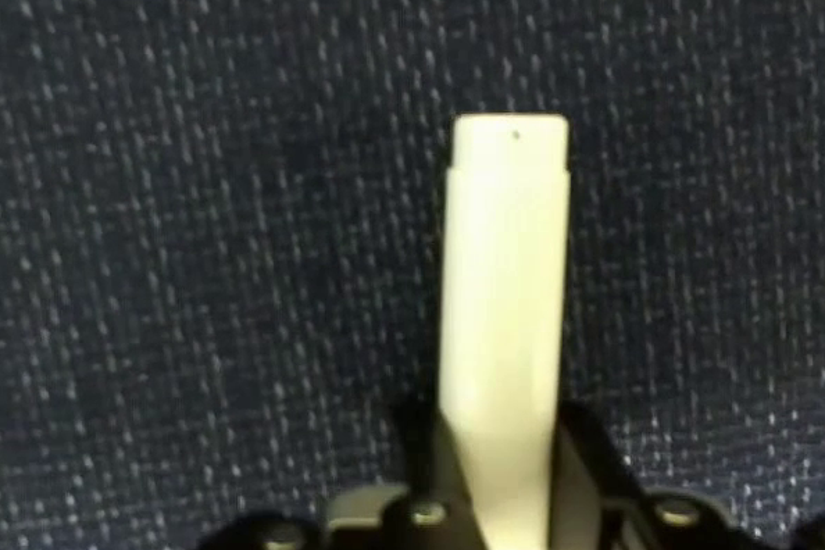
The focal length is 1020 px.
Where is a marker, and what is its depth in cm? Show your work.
Location: (503, 297)
Opposite edges: (439, 368), (560, 373)
Apparent size = sqrt((560 - 439)**2 + (373 - 368)**2) = 121 px
Physical size ~ 1.8 cm
Depth = focal length * physical size / apparent size = 1020 * 1.8 / 121 = 15.2 cm
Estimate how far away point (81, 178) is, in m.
0.151
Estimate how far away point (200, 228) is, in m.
0.154
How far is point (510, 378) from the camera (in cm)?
15.3
